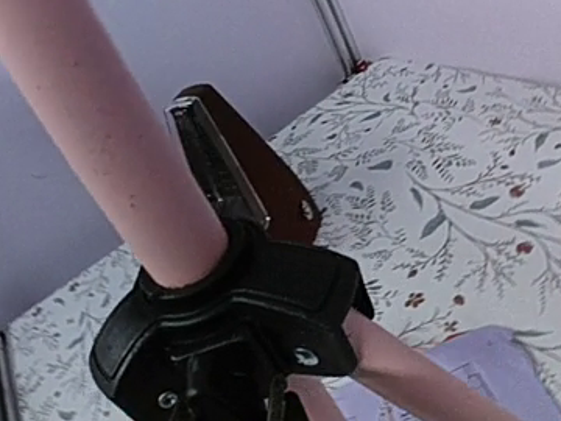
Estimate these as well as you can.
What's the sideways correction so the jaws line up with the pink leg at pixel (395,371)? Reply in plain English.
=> About 3.3 cm right.
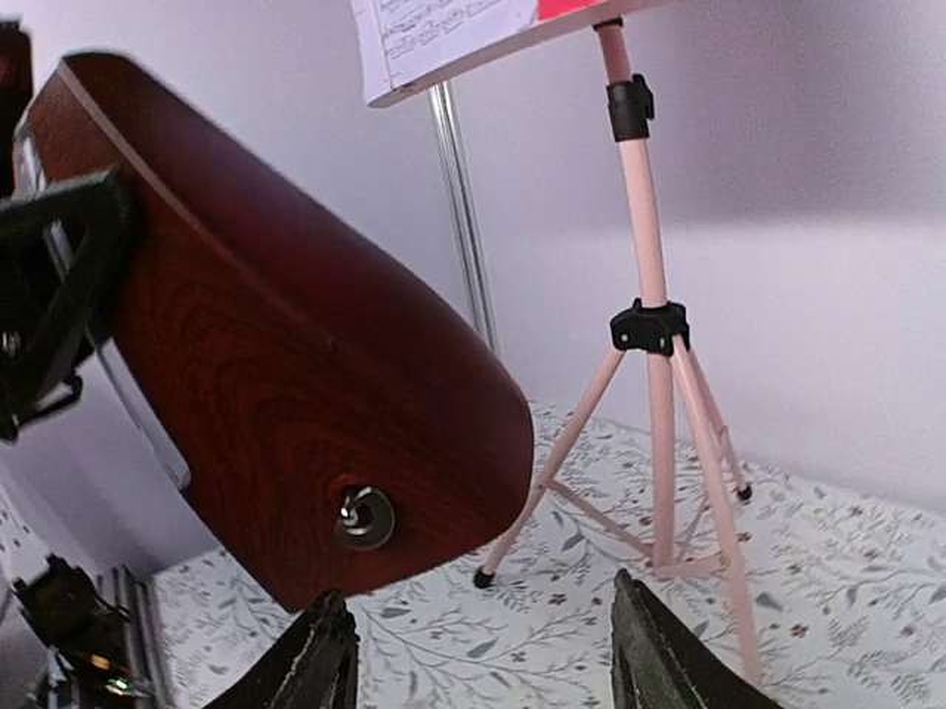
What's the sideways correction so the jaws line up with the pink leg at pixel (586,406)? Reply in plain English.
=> About 8.5 cm right.
